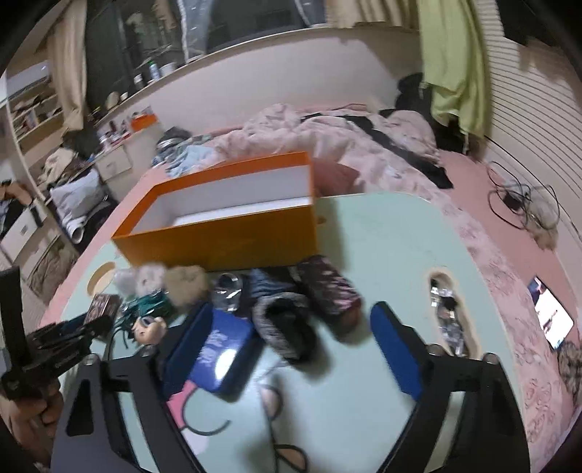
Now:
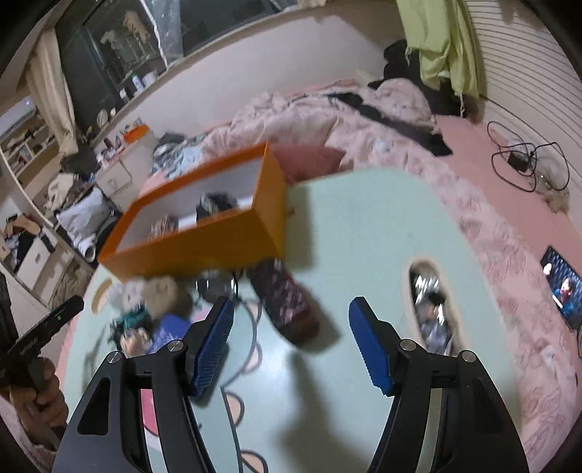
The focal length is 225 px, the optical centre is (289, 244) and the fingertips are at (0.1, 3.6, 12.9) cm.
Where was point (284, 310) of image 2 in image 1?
[338, 301]
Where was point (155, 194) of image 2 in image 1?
[175, 183]
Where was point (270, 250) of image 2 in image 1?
[312, 249]
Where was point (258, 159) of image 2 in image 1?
[298, 166]
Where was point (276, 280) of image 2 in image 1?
[330, 273]
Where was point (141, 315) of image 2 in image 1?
[160, 301]
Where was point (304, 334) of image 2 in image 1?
[351, 326]
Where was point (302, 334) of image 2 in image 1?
[350, 325]
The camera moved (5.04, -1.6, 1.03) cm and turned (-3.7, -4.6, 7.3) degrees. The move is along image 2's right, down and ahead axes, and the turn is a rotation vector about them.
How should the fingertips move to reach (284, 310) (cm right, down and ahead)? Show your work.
Same point in image 1: (338, 301)
Lens distortion: small
Without the rotation = (338, 301) rotated by (3.7, 4.6, -7.3) degrees = (363, 279)
Disparity in x = 363 - 284 = 79 px
Pixels from centre = 363 - 289 = 74 px
Depth = (focal length * move right - pixels from centre * move ahead) / disparity = (225 * 5.04 - 74 * 1.03) / 79 = (1134 - 76.22) / 79 = 1057.78 / 79 = 13.4 cm
Right of the camera: about -0.3 cm
Down from the camera: about 4.1 cm
Offset = (right, down, depth) - fingertips = (-0.3, 4.1, 13.4) - (0.1, 3.6, 12.9) = (-0.4, 0.5, 0.5) cm
Between the fingers? yes
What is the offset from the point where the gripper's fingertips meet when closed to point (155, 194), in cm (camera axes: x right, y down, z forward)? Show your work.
Same point in image 1: (175, 183)
Lens distortion: too large to triangulate
Depth: about 27.8 cm
Right of the camera: about -19.4 cm
Down from the camera: about -7.1 cm
Offset = (right, down, depth) - fingertips = (-19.4, -7.1, 27.8) - (0.1, 3.6, 12.9) = (-19.5, -10.7, 14.9) cm
Between the fingers? no
